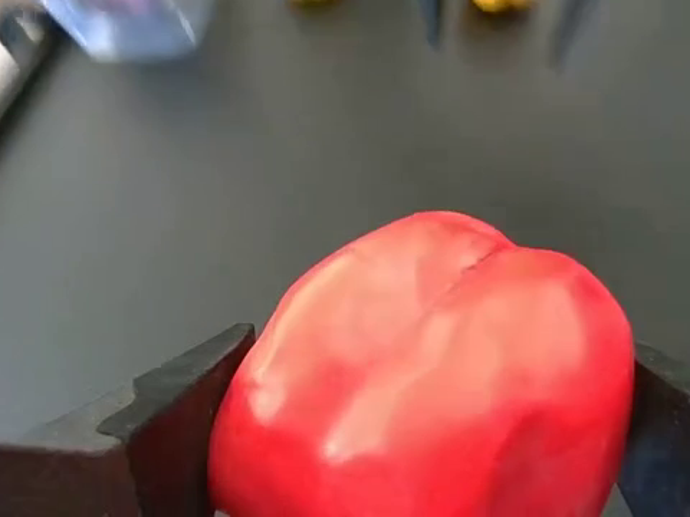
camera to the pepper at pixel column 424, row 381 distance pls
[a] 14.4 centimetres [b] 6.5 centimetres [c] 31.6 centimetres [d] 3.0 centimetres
b
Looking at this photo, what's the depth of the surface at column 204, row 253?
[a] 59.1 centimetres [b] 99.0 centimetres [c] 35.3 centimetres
c
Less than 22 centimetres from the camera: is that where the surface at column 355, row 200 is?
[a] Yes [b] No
b
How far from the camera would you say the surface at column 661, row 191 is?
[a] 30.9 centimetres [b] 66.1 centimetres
a
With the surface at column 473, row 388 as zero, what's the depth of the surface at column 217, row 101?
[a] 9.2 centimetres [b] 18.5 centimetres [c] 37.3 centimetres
c
